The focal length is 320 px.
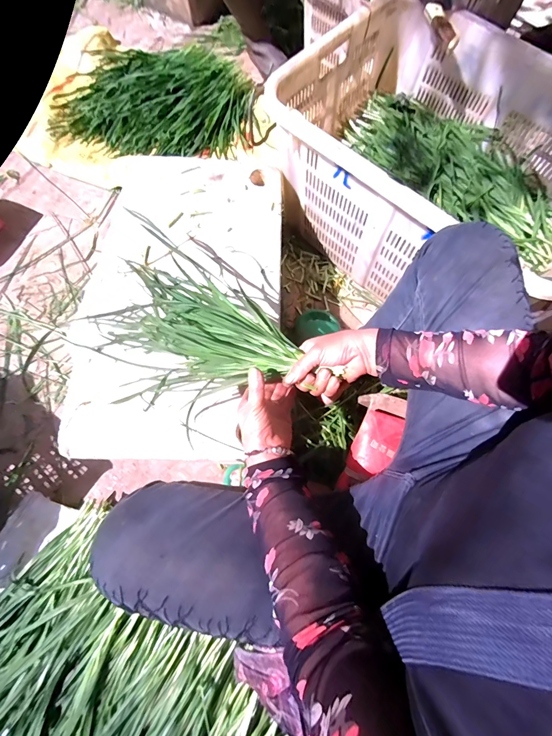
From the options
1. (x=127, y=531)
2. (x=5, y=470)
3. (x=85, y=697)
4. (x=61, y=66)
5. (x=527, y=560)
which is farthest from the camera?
(x=61, y=66)

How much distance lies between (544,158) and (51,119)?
1349mm

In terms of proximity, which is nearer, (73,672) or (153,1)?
(73,672)

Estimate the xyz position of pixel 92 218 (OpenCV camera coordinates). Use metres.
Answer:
(-0.536, -0.438, 0.945)

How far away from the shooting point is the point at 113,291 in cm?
62.3

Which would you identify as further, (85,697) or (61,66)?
(61,66)

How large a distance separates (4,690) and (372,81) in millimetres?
1425

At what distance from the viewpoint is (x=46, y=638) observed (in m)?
0.529

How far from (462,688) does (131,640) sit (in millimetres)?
546

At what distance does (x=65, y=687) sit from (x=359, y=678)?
57.1cm

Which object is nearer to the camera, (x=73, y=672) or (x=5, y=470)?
(x=73, y=672)

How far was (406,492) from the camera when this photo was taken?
1.198 feet

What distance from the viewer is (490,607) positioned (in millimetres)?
163

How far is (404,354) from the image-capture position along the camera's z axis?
39.8cm

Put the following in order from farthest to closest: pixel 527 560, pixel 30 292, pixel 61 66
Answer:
pixel 61 66, pixel 30 292, pixel 527 560

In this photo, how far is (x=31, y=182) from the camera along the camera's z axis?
0.974 meters

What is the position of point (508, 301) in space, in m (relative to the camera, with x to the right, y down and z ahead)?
(0.298, -0.085, 0.414)

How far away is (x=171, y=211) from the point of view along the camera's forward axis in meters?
0.673

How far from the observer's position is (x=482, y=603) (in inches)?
6.56

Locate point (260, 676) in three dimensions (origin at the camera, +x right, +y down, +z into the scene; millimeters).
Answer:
(-18, 359, 376)

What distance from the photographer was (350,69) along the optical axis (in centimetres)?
73.6

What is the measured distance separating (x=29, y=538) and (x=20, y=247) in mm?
768

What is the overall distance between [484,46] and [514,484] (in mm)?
911
